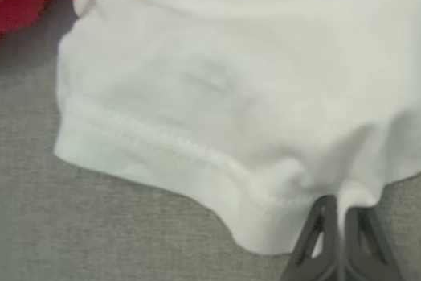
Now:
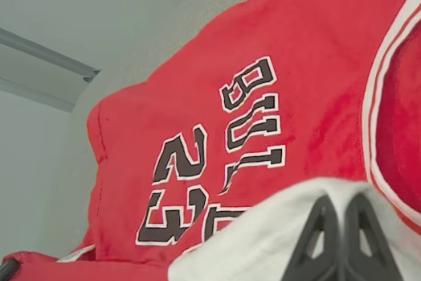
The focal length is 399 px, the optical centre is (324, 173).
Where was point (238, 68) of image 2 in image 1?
out of view
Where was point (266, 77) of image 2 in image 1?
out of view
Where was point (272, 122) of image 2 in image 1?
out of view
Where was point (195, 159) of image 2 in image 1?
out of view
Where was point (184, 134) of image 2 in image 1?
out of view
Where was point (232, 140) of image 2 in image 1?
out of view
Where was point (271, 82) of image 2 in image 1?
out of view
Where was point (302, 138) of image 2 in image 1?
out of view
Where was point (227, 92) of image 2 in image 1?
out of view
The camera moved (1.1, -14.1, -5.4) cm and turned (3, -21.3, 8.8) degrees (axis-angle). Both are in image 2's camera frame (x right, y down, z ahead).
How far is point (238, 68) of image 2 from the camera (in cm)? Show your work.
Match in image 1: out of view, so can't triangulate
Estimated depth ≈ 26.8 cm
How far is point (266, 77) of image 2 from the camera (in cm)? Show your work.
Match in image 1: out of view, so can't triangulate
Estimated depth ≈ 24.5 cm
